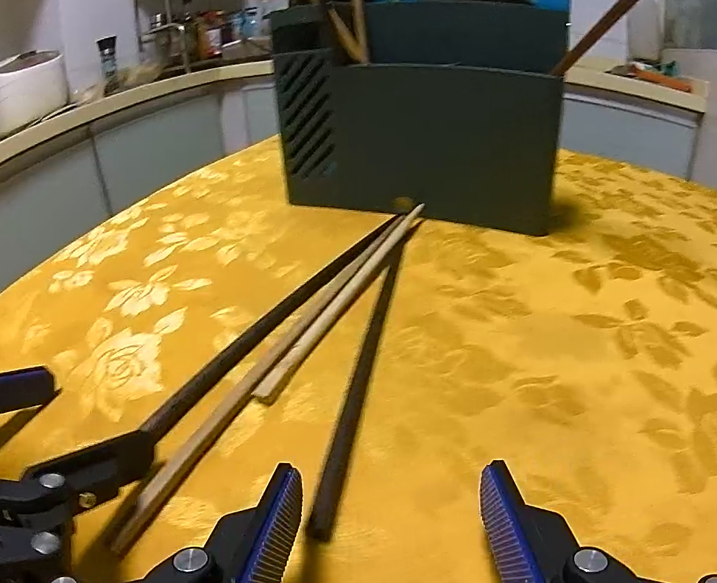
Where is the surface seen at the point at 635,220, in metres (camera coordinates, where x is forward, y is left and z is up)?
(0.332, -0.232, 0.069)

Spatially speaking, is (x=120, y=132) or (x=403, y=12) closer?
(x=403, y=12)

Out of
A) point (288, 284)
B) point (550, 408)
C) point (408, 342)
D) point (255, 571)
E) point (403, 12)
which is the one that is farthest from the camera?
point (403, 12)

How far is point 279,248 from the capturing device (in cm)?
30.1

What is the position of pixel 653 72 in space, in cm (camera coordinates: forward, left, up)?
(81.9, -67.2, 55.7)

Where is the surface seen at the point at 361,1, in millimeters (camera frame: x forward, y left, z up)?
(295, 2, 223)

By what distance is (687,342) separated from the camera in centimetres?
19.3

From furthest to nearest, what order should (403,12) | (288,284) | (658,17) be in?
(658,17), (403,12), (288,284)

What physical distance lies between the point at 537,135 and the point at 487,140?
0.110 ft

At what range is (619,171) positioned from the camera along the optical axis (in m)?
0.46

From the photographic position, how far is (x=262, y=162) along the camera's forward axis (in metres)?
0.51

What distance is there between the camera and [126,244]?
1.121 ft

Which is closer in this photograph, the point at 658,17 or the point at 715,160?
the point at 715,160

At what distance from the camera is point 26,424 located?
17.1 cm

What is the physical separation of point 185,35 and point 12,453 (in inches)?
55.47

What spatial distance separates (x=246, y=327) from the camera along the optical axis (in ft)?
0.73

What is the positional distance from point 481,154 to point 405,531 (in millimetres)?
242

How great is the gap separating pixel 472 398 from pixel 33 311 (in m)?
0.30

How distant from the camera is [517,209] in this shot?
0.975 ft

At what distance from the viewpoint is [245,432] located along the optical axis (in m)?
0.16

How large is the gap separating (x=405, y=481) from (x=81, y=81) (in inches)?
55.95

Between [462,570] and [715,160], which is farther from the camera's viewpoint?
[715,160]

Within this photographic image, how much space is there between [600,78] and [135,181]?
1037 millimetres
